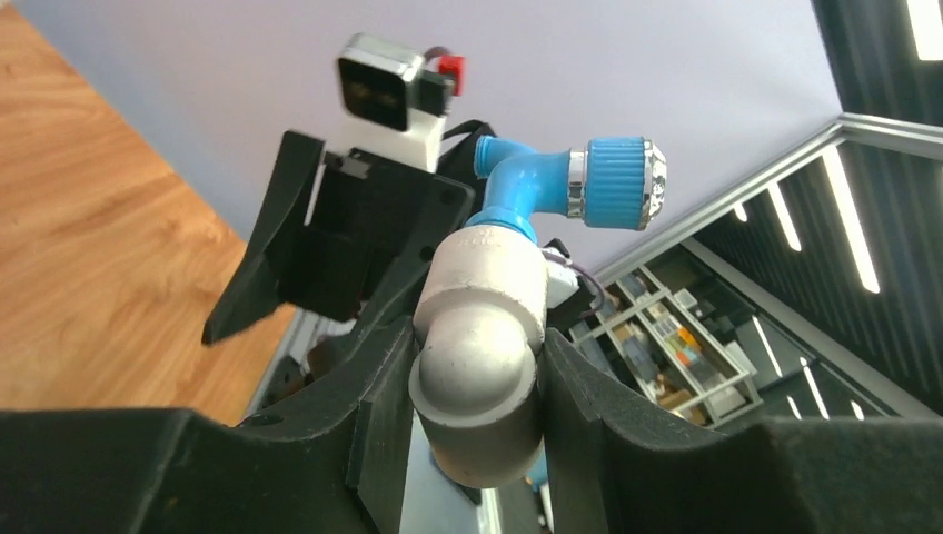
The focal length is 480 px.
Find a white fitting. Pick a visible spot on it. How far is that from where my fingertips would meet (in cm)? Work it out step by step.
Where the fingertips would meet: pixel (477, 331), depth ≈ 14.9 cm
White fitting: pixel (479, 317), depth ≈ 12.2 cm
Ahead = object depth - fingertip depth = 12.2 - 14.9 = -2.7 cm
Right of the fingertips ≈ 0.1 cm
Down from the fingertips ≈ -0.7 cm
Total distance = √(ahead² + right² + down²) = √((-2.7)² + 0.1² + (-0.7)²) = 2.8 cm
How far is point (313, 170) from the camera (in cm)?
25.4
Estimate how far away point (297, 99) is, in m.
0.72
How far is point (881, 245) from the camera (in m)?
2.97
